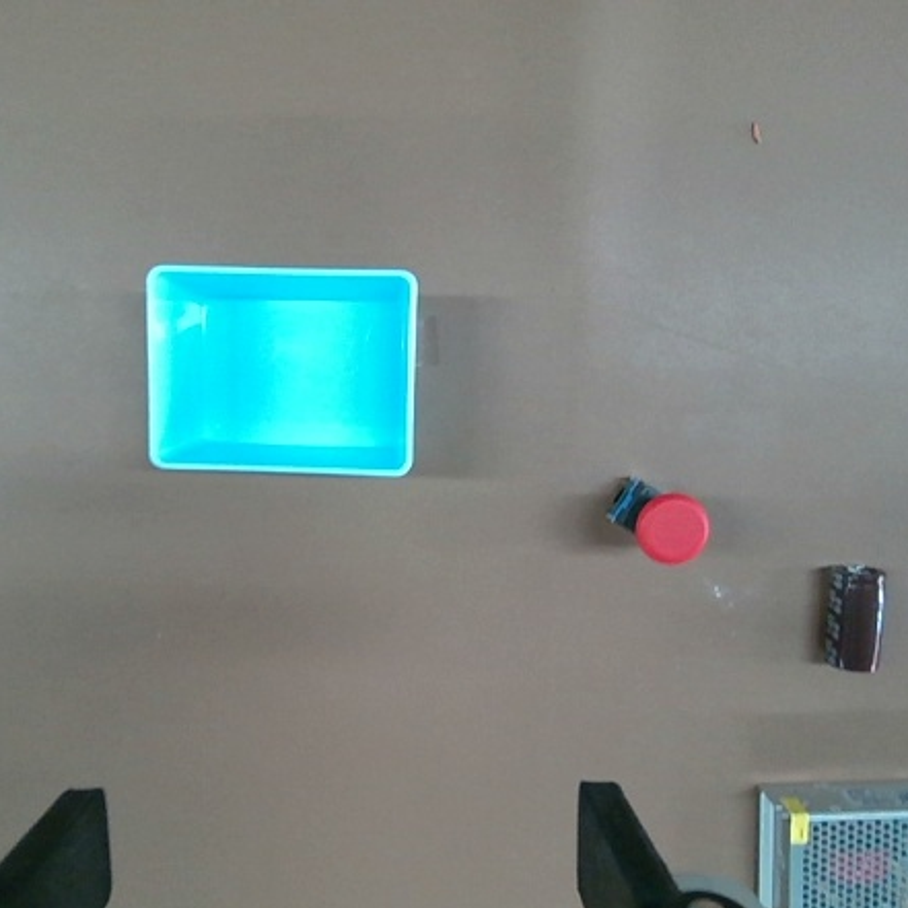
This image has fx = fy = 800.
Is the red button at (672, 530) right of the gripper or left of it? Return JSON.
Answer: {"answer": "right"}
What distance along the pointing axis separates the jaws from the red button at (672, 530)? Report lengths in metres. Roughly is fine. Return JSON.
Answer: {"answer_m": 0.26}
